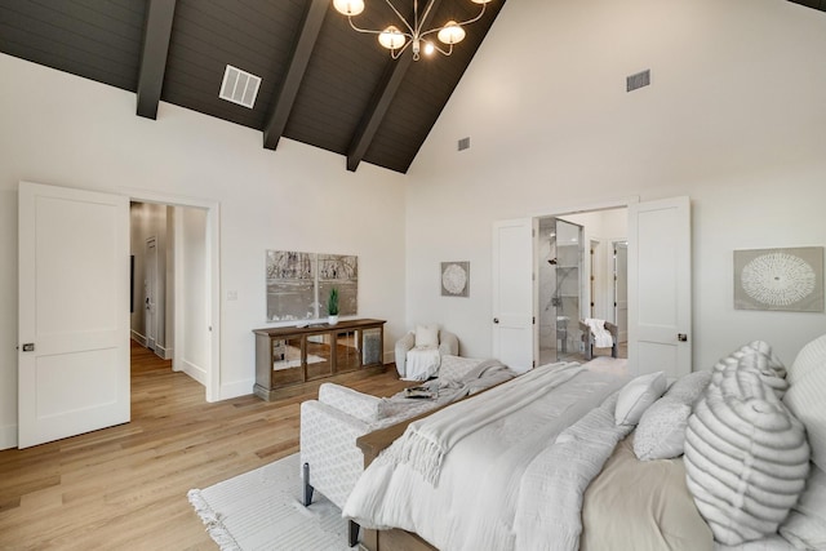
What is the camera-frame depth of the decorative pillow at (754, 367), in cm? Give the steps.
Opposite edges: (712, 372), (787, 372)
True span parallel to the image plane: about 36.4 cm
Span in the image = 787 - 712 = 75 px
Focal length: about 360 px
Depth = focal length * true span / span in the image = 360 * 36.4 / 75 = 174.7 cm
